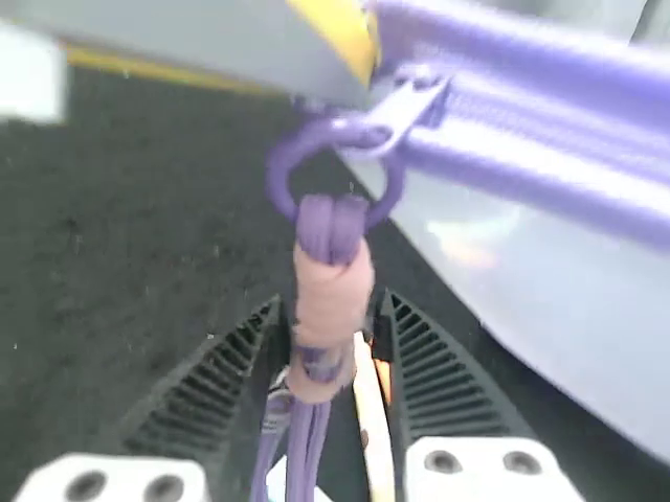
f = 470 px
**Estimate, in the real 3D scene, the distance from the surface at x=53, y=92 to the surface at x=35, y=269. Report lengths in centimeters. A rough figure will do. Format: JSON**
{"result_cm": 15}

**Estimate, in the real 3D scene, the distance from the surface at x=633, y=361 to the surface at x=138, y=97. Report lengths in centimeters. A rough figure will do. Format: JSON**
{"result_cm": 35}

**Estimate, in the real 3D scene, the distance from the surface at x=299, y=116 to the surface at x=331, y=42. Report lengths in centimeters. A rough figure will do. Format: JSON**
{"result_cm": 29}

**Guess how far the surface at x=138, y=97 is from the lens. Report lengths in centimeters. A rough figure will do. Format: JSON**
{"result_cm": 34}

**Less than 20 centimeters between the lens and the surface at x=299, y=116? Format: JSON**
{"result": false}

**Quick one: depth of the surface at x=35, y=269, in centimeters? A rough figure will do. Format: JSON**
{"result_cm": 24}

